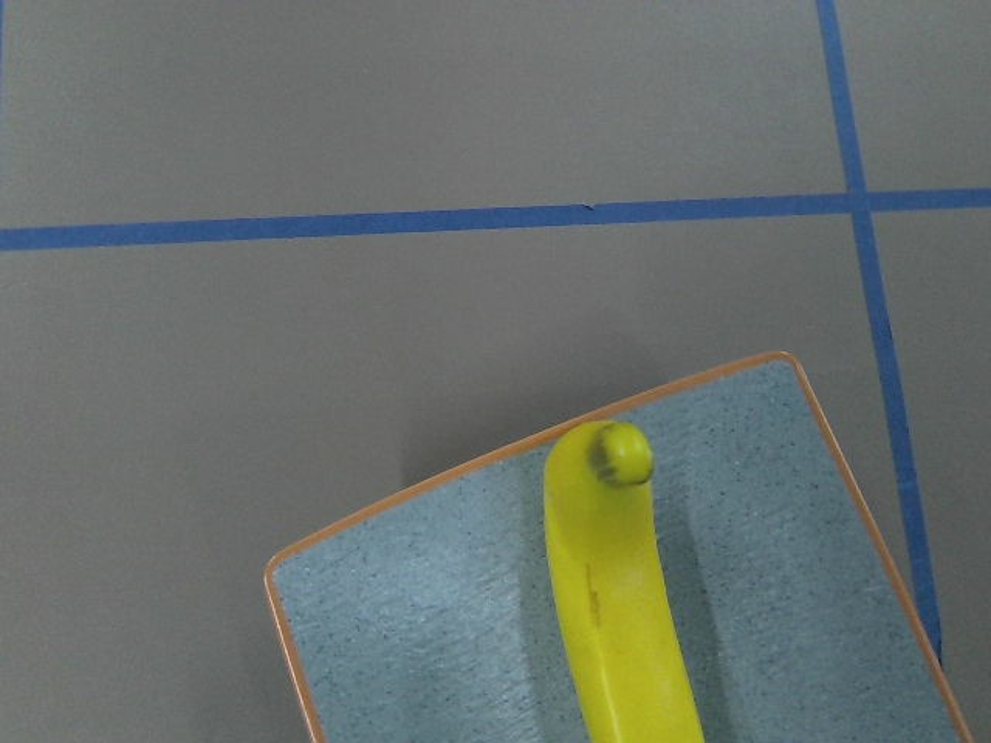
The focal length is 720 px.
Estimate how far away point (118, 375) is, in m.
0.311
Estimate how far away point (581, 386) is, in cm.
32.8
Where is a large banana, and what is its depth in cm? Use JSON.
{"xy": [610, 596], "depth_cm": 23.4}
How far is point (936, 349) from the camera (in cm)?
34.5
